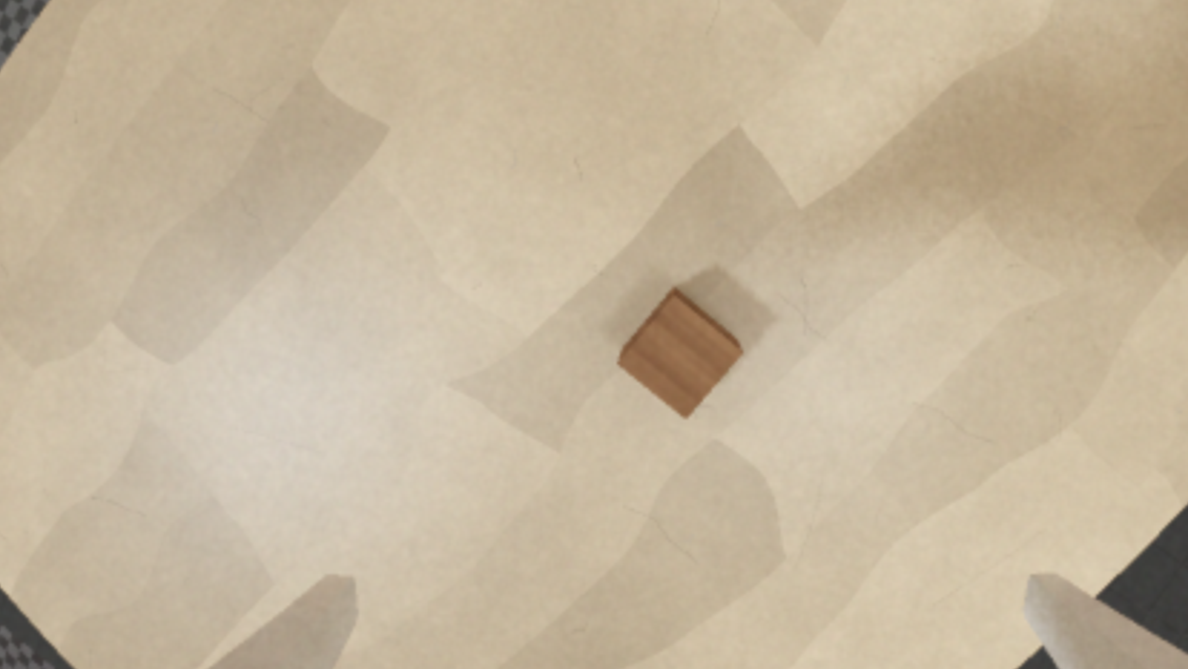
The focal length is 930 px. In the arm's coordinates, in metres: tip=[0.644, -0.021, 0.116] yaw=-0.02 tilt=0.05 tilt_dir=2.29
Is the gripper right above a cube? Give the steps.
Cube: at (678, 354)
Where the gripper would land: (683, 398)
Offset right in the picture ≈ -0.001 m
Offset up in the picture ≈ 0.012 m
Picture right, in the arm's axes = (cos(yaw), sin(yaw)) = (cos(-0.02), sin(-0.02)) = (1.000, -0.020)
Picture up, in the arm's axes = (-sin(yaw), cos(yaw)) = (0.020, 1.000)
Move = offset right × picture right + offset up × picture up = -0.001 × (1.000, -0.020) + 0.012 × (0.020, 1.000) = (-0.001, 0.012) m
New position = tip + move = (0.644, -0.021) + (-0.001, 0.012) = (0.643, -0.009) m
Distance to move = √((-0.001)² + 0.012²) = 0.012 m
Lined up (within 0.02 m)? 0.012 < 0.02, so yes
